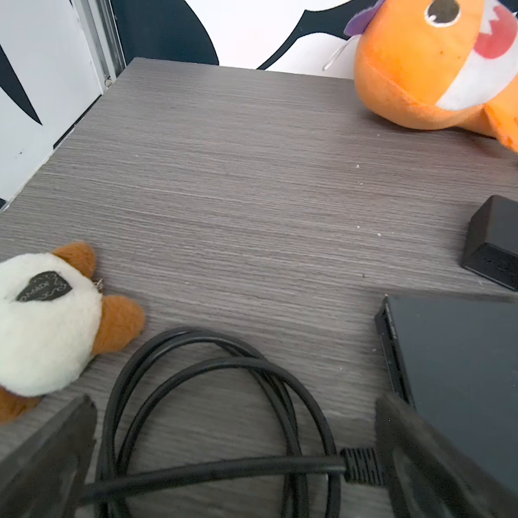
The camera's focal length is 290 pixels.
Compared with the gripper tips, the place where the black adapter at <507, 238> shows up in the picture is higher.
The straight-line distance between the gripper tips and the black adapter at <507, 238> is 7.8 inches.
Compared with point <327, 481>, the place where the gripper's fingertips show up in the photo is higher.
